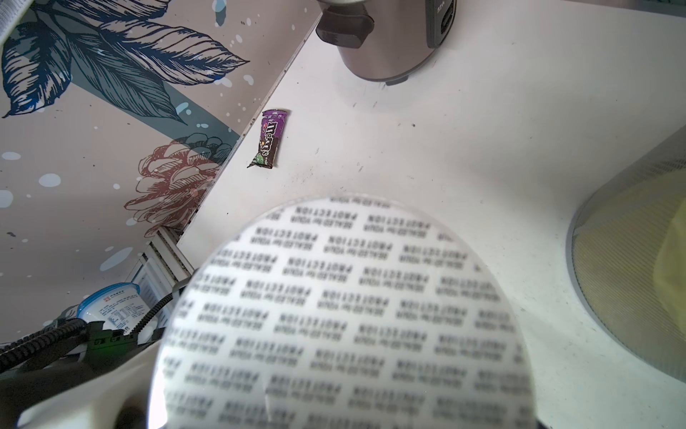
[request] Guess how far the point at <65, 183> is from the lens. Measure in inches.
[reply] approx. 16.2 inches
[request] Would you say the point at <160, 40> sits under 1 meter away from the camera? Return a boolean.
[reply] true
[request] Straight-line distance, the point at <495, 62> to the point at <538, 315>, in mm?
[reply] approx. 349 millimeters
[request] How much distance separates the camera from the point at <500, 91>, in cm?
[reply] approx. 36.7 centimeters
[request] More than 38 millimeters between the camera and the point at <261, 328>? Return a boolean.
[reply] true
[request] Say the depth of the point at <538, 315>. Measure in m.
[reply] approx. 0.290 meters
